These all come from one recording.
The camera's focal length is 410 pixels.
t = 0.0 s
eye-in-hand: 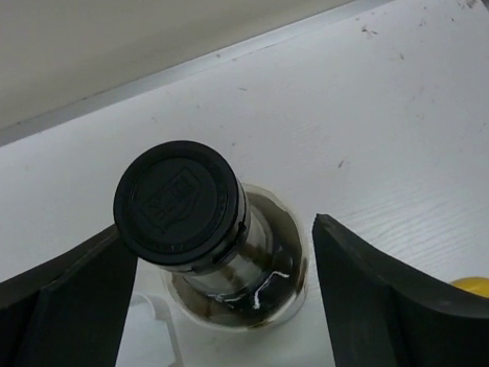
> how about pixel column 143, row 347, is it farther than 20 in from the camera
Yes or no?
No.
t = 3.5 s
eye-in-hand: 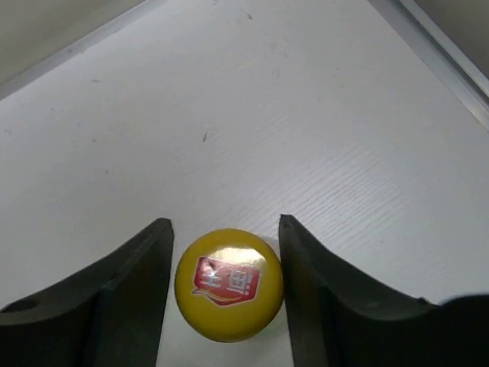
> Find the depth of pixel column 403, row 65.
13.4 in.
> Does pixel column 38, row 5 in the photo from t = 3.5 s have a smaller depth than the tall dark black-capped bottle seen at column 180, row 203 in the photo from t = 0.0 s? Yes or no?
No.
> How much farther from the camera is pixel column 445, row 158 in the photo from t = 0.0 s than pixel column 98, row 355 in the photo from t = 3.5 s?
10.6 in.
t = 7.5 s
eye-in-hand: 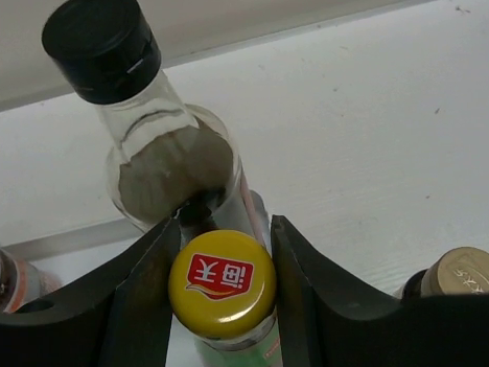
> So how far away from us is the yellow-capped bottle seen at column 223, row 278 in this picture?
4.6 in.
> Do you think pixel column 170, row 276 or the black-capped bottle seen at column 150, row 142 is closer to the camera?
Pixel column 170, row 276.
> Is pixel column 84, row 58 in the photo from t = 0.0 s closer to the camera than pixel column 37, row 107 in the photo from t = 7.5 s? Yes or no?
Yes.
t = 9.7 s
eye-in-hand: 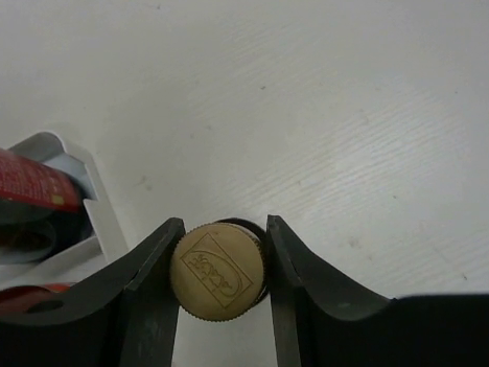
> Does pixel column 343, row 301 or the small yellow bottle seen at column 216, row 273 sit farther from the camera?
The small yellow bottle seen at column 216, row 273.
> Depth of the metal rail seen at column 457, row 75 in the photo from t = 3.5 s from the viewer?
13.4 in.
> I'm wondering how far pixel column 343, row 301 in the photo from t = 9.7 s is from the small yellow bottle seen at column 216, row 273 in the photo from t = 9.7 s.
2.0 in.
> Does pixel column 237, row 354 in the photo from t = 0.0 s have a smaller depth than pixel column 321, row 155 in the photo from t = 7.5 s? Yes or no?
Yes.
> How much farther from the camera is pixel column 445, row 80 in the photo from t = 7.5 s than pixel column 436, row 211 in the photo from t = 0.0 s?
2.5 in.
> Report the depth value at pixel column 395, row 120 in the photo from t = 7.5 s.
15.0 in.
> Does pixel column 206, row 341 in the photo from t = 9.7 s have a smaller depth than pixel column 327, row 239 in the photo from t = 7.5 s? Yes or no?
Yes.
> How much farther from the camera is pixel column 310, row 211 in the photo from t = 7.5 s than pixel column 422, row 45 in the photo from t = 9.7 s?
2.9 in.
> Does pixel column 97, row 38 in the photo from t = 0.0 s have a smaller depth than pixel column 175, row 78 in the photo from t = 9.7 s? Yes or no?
No.
